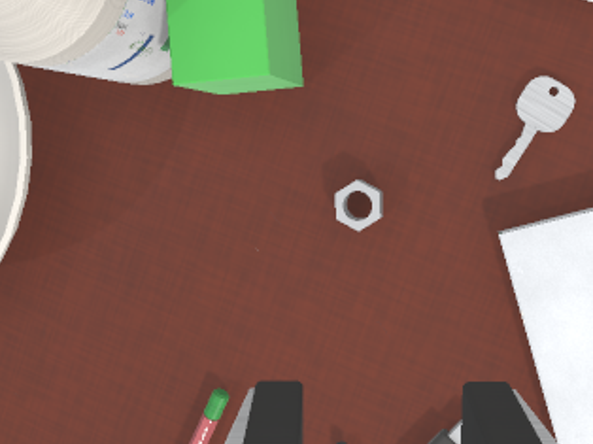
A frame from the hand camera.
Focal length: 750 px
Of the key at pixel 537,116 and the surface at 87,418, the one with the larger depth is the surface at 87,418.
The surface at 437,199 appears at a camera distance of thirty-three centimetres.
From where the picture was taken, the nut at pixel 344,210 is about thirty-three centimetres away.
Along the camera's viewing axis, the surface at 371,284 is thirty-four centimetres out.
